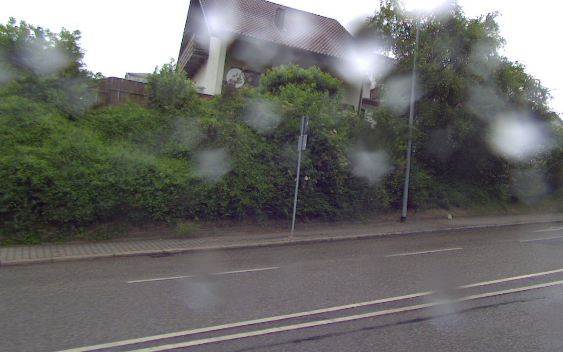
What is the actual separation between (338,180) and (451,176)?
8408 mm

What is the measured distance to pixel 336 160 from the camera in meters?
14.7

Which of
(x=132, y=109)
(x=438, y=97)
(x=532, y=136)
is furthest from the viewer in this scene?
(x=532, y=136)

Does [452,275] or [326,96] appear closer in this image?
[452,275]

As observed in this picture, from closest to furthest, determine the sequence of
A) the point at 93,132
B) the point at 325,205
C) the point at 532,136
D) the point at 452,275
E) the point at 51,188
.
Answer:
the point at 452,275
the point at 51,188
the point at 93,132
the point at 325,205
the point at 532,136

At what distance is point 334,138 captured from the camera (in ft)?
50.0

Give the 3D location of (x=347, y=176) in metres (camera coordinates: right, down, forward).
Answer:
(2.42, 0.02, 16.58)

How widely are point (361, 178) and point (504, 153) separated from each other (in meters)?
10.4

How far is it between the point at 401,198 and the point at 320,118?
5.07m

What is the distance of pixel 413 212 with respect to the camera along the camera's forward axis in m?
18.9

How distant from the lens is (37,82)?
13462 mm

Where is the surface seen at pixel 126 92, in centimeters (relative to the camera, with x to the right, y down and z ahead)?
(-560, -289, 1667)

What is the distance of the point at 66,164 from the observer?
11.8 metres

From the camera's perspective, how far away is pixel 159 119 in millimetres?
15467

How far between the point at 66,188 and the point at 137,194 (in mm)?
1746

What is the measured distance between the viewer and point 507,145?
22.7m

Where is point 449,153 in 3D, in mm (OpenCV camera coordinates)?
(8026, -1002, 21410)

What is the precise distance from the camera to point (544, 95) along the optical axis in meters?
24.8

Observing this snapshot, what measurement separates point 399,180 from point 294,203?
5404 millimetres

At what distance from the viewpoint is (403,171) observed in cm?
1767

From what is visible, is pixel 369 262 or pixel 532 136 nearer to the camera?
pixel 369 262

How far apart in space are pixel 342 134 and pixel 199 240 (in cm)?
630

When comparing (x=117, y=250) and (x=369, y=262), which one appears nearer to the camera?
(x=369, y=262)
